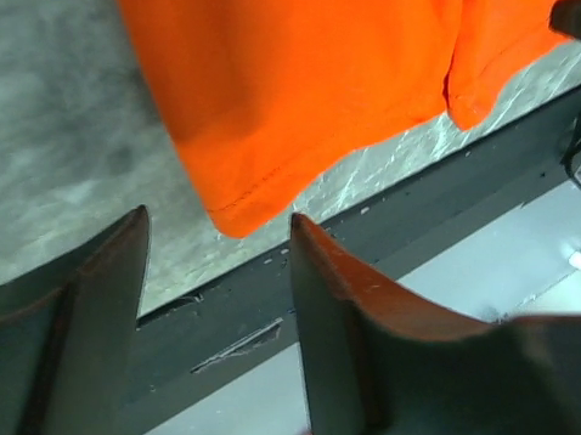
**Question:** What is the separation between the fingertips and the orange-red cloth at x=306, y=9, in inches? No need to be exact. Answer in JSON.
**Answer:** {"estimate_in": 3}

